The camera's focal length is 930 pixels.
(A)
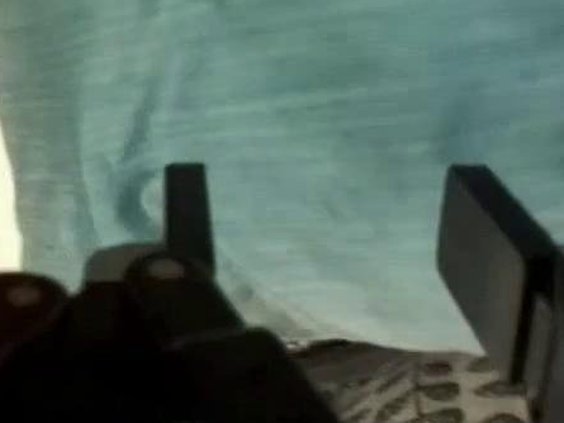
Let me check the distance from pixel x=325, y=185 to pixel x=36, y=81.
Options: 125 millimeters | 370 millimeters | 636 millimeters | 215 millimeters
125 millimeters
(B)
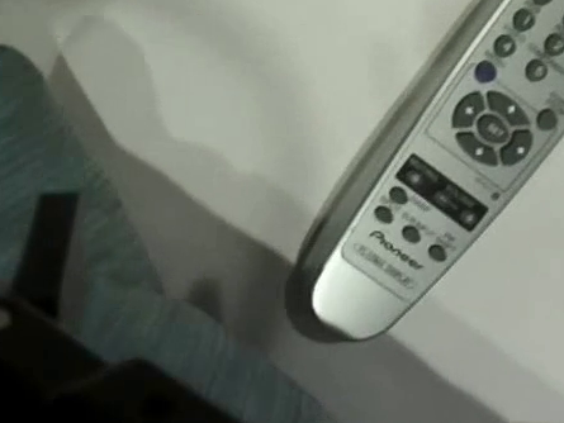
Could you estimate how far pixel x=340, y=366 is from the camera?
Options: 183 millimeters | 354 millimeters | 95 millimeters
354 millimeters
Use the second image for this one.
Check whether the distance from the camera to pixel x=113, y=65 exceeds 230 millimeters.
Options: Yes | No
Yes
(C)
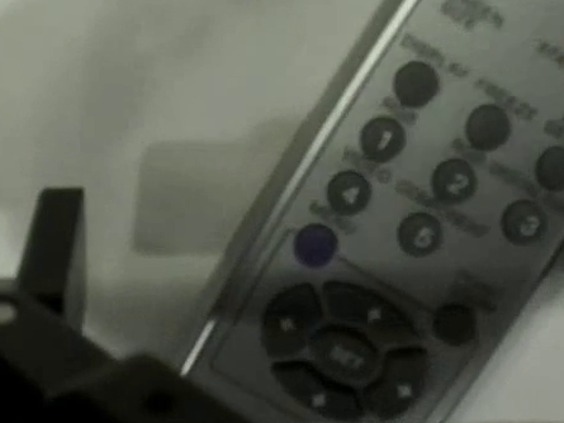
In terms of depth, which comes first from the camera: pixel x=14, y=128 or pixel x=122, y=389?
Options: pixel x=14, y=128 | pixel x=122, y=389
pixel x=122, y=389
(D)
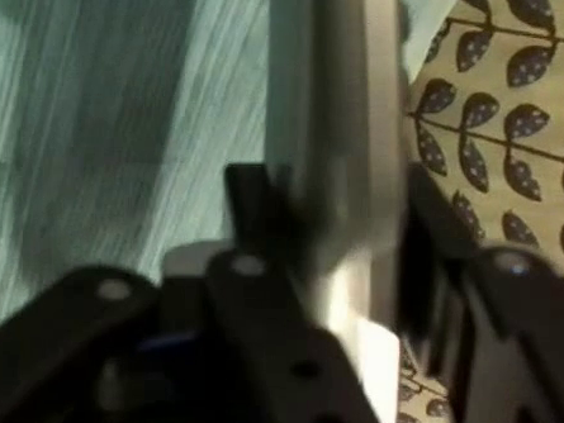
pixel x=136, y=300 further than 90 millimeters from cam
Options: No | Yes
Yes
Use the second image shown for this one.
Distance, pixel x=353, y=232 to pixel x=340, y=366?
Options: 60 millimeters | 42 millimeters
60 millimeters
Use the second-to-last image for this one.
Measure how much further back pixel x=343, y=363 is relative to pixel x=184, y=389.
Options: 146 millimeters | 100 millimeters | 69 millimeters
69 millimeters
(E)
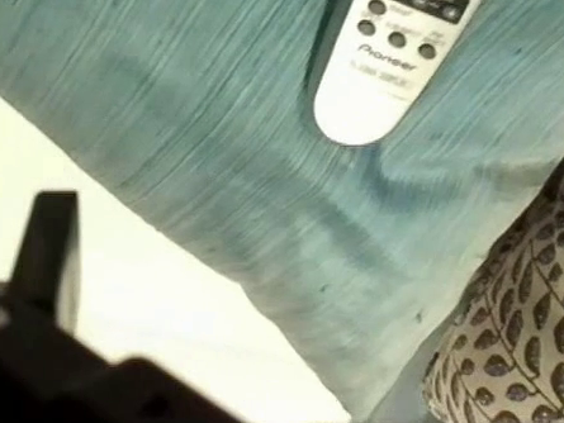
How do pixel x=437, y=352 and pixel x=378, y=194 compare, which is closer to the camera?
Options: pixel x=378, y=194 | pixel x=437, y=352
pixel x=378, y=194
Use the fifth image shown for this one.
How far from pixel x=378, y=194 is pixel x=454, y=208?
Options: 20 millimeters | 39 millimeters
39 millimeters
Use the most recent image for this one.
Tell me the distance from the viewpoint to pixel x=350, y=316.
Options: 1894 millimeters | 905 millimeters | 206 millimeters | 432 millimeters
432 millimeters
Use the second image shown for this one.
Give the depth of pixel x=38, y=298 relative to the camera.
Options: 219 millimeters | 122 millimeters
122 millimeters
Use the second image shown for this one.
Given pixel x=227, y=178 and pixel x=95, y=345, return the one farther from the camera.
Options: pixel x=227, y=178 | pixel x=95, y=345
pixel x=227, y=178
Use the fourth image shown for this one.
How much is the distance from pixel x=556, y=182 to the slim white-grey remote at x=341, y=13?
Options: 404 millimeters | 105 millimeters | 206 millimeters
206 millimeters
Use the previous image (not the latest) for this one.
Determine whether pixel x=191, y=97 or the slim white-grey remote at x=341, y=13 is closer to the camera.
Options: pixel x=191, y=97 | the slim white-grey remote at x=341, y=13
the slim white-grey remote at x=341, y=13
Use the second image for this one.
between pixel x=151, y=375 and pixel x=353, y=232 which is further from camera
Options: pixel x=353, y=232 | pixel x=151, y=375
pixel x=353, y=232
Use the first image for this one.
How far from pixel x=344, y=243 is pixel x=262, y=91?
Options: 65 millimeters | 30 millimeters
65 millimeters
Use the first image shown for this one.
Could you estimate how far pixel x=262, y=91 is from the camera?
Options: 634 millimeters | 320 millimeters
320 millimeters
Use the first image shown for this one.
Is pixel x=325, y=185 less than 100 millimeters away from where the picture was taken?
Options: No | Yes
No
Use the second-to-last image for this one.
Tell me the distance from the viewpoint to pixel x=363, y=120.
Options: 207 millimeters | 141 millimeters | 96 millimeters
141 millimeters
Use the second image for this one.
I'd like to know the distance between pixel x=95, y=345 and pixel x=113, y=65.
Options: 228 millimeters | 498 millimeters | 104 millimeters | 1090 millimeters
104 millimeters
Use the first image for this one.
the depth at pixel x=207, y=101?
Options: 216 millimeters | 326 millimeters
326 millimeters
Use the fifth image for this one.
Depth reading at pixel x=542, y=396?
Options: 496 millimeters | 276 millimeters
496 millimeters
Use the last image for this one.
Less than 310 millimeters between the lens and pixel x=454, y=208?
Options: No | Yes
No
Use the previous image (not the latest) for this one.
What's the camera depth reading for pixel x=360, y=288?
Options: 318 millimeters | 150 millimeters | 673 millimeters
150 millimeters
